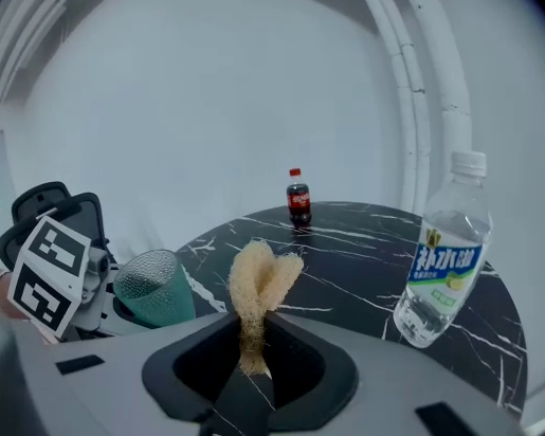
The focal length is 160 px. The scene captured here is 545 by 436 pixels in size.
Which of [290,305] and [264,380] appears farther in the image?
[290,305]

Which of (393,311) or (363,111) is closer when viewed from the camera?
(393,311)

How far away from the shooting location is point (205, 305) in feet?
0.765

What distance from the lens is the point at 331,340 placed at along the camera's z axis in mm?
61

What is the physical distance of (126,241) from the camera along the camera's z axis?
0.921 m

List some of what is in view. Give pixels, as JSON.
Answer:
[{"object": "clear plastic water bottle", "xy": [442, 265]}]

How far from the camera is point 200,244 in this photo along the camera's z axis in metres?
0.459

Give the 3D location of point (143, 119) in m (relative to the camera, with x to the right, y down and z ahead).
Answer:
(-0.684, -0.570, 0.646)

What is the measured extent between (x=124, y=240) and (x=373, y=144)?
1.734m

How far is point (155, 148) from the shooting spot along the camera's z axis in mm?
712

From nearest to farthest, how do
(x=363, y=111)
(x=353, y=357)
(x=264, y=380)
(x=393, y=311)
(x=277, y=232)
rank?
1. (x=353, y=357)
2. (x=264, y=380)
3. (x=393, y=311)
4. (x=277, y=232)
5. (x=363, y=111)

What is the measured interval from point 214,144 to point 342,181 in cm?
66.1

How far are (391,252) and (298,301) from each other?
0.218 metres

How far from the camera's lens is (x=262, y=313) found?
0.094 metres

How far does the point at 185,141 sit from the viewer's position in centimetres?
71.2

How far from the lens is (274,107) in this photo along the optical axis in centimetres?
67.4

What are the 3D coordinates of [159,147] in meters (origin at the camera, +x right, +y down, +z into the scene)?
(-0.600, -0.400, 0.713)

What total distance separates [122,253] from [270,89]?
1.545 meters
